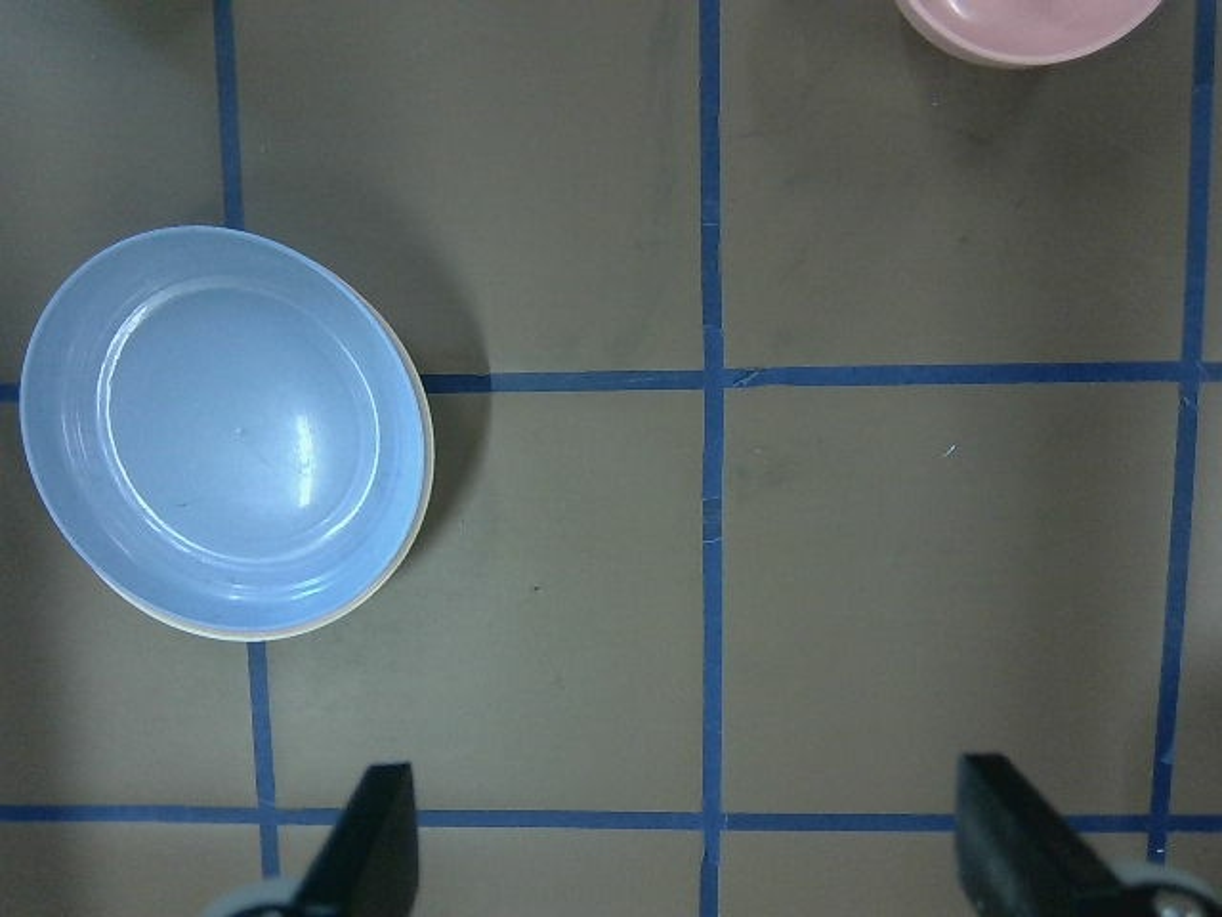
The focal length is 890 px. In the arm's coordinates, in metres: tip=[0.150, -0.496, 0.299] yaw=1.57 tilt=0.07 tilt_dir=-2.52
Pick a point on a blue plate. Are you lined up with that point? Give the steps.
Blue plate: at (226, 430)
Where the gripper would land: (666, 541)
Error right in the picture ≈ -0.229 m
Error up in the picture ≈ 0.064 m
Picture right, in the arm's axes = (cos(yaw), sin(yaw)) = (cos(1.57), sin(1.57)) = (0.001, 1.000)
Picture up, in the arm's axes = (-sin(yaw), cos(yaw)) = (-1.000, 0.001)
Move = error right · picture right + error up · picture up = -0.229 · (0.001, 1.000) + 0.064 · (-1.000, 0.001) = (-0.064, -0.229) m
Goal = tip + move = (0.150, -0.496) + (-0.064, -0.229) = (0.086, -0.725) m
Length of the move = √((-0.064)² + (-0.229)²) = 0.238 m
Lined up (within 0.02 m)? 0.238 ≥ 0.02, so no
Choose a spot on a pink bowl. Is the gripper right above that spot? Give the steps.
Pink bowl: at (999, 33)
Where the gripper would land: (666, 541)
Error right in the picture ≈ 0.162 m
Error up in the picture ≈ 0.242 m
Picture right, in the arm's axes = (cos(yaw), sin(yaw)) = (cos(1.57), sin(1.57)) = (0.001, 1.000)
Picture up, in the arm's axes = (-sin(yaw), cos(yaw)) = (-1.000, 0.001)
Move = error right · picture right + error up · picture up = 0.162 · (0.001, 1.000) + 0.242 · (-1.000, 0.001) = (-0.242, 0.162) m
Goal = tip + move = (0.150, -0.496) + (-0.242, 0.162) = (-0.092, -0.334) m
Length of the move = √((-0.242)² + 0.162²) = 0.291 m
Lined up (within 0.02 m)? 0.291 ≥ 0.02, so no
